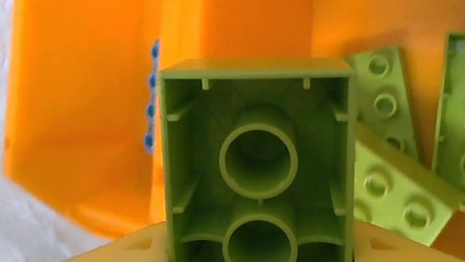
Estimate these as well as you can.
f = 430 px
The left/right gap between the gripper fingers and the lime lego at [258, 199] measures 0.1 cm to the left.
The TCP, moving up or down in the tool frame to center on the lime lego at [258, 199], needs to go 2.0 cm up.
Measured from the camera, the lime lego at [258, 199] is 7.7 cm away.
